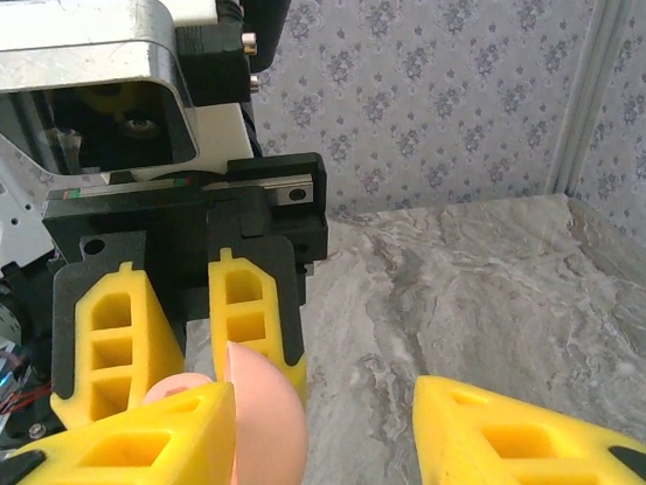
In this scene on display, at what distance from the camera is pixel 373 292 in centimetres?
58.5

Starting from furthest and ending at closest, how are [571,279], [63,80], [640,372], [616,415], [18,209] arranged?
[571,279] > [640,372] > [616,415] > [18,209] > [63,80]

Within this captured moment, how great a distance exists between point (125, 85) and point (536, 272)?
2.017 ft

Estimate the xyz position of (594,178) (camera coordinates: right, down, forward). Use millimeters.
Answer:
(454, -108, 755)

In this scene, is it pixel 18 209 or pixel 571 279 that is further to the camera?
pixel 571 279

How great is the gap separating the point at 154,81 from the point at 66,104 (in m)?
0.020

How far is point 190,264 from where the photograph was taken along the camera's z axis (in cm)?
16.0

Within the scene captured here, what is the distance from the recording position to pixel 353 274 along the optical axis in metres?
0.618

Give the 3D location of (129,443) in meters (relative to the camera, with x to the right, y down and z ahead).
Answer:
(-0.031, 0.032, 0.073)

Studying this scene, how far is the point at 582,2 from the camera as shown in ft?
2.149

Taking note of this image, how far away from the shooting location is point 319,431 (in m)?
0.428

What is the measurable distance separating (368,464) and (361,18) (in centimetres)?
55.6

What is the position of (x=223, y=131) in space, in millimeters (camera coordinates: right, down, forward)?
(-31, -35, 143)

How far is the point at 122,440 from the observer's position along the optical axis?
0.237ft

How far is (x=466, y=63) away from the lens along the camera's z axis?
0.684 m

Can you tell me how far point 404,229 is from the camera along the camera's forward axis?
0.704m

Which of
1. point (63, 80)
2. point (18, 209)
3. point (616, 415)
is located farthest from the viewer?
point (616, 415)

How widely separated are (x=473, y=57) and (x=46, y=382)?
2.290ft

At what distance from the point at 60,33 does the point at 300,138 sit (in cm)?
63.3

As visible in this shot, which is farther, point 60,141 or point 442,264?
point 442,264

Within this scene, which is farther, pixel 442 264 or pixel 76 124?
pixel 442 264

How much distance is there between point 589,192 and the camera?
76.8 centimetres

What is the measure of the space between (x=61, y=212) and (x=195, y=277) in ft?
0.157
